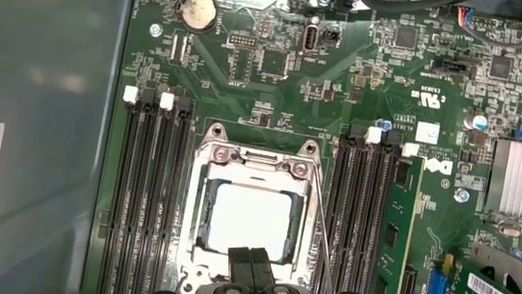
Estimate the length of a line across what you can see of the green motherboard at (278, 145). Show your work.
True size ≈ 22.9 cm
Opposite edges: (108, 143), (495, 149)
Size in pixels = √((495 − 108)² + (149 − 143)²) = 387 px
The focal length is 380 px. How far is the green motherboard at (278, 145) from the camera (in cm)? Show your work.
Depth = focal length × true size / size in pixels = 380 × 22.9 / 387 = 22.5 cm
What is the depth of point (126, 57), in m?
0.23
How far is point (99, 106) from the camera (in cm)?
21.0
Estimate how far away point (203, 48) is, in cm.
22.6
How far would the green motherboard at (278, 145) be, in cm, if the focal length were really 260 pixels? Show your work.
Depth = focal length × true size / size in pixels = 260 × 22.9 / 387 = 15.4 cm
